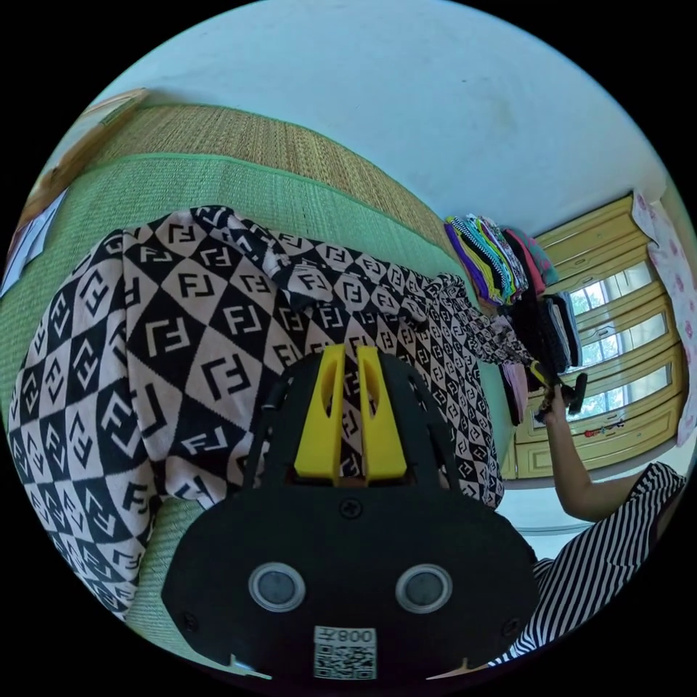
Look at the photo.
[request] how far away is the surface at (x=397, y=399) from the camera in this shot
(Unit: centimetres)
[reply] 8.7
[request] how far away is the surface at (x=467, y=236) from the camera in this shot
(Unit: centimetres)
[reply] 73.0
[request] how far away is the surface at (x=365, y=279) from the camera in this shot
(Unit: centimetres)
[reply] 26.1
